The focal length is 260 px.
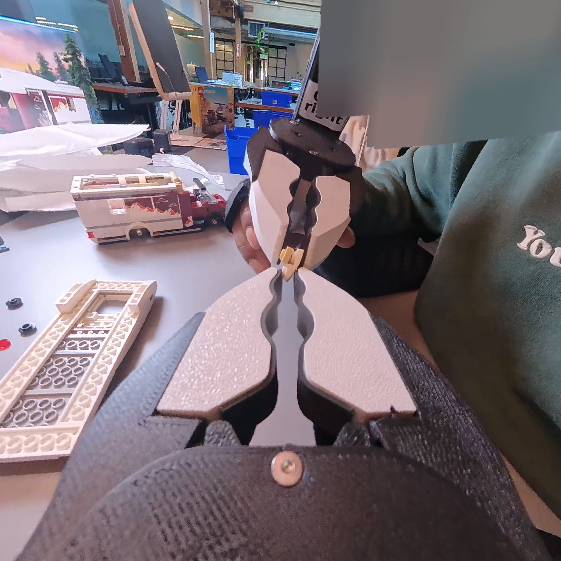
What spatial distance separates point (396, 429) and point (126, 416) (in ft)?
0.209

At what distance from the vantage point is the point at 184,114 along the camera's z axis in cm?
273.0

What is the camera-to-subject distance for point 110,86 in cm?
252.2

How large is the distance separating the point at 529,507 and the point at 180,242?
41.1 cm

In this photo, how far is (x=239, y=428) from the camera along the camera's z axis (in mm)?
70

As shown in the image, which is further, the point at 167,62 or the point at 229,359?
the point at 167,62

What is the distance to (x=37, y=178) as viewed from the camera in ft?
1.335

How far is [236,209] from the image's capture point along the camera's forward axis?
207 mm

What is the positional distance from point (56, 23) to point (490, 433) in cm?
637.0

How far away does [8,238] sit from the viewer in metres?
0.342

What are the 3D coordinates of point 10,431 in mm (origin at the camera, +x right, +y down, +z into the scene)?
(-154, 86, 151)

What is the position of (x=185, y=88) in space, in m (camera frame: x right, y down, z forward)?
(-0.377, -0.763, 1.086)

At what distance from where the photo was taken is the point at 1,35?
434 mm

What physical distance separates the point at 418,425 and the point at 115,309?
272 millimetres

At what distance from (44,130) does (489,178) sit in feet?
1.767

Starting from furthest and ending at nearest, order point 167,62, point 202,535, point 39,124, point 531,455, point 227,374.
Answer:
1. point 167,62
2. point 39,124
3. point 531,455
4. point 227,374
5. point 202,535

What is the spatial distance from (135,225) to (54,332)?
0.593ft

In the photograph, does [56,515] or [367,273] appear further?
[367,273]

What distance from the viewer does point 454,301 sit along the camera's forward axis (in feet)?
0.732

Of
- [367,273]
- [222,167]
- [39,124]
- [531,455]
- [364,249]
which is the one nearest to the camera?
[531,455]

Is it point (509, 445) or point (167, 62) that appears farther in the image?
point (167, 62)

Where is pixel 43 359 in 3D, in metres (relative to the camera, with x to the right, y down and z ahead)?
(-0.169, 0.057, 0.190)

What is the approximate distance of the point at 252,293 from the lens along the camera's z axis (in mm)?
107
